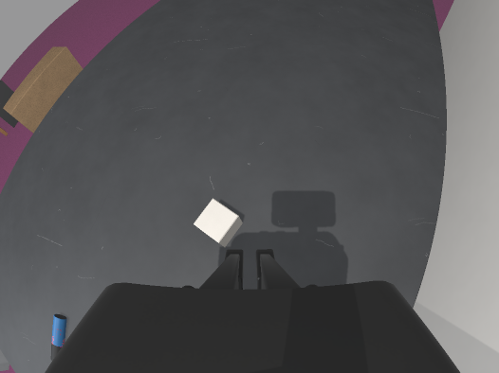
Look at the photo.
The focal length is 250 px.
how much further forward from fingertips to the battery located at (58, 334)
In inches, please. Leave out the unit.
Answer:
1.6
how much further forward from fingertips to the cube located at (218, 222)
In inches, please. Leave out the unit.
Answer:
3.8
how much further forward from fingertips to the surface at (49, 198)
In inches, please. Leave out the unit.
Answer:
6.6
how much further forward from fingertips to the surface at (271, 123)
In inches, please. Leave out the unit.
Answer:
7.5
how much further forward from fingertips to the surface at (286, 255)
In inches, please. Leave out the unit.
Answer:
4.0
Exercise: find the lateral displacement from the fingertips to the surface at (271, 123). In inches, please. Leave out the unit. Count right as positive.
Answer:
1.1
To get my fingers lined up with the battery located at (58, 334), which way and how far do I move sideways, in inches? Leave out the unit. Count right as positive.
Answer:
-9.2
